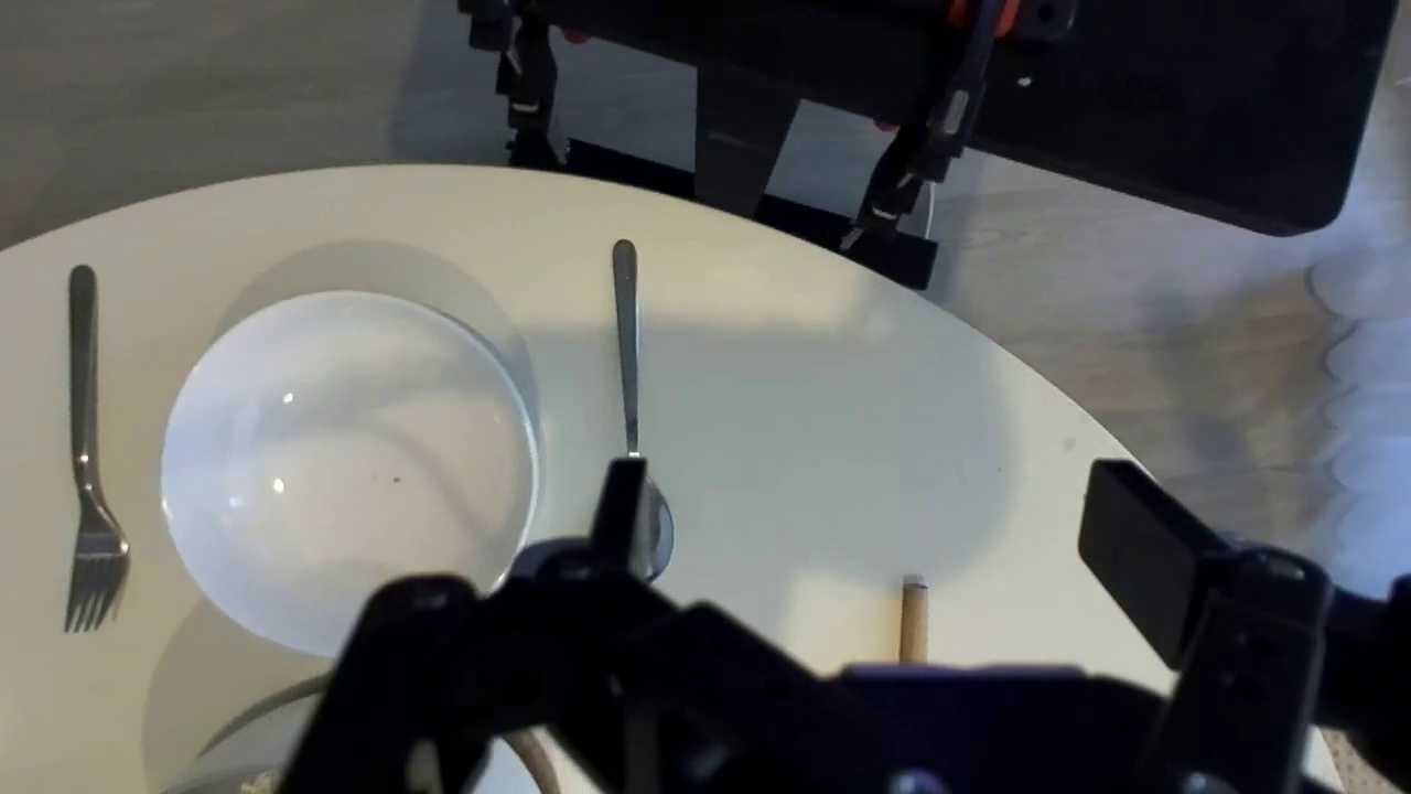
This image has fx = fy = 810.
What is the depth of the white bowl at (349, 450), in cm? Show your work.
Real span ≈ 18.0 cm
Edges: (172, 535), (517, 389)
Span in pixels = √((517 − 172)² + (535 − 389)²) = 375 px
Depth = focal length × real span ÷ span in pixels = 810 × 18.0 ÷ 375 = 38.9 cm
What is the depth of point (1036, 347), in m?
1.252
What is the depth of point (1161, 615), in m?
0.133
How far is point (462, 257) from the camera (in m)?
0.441
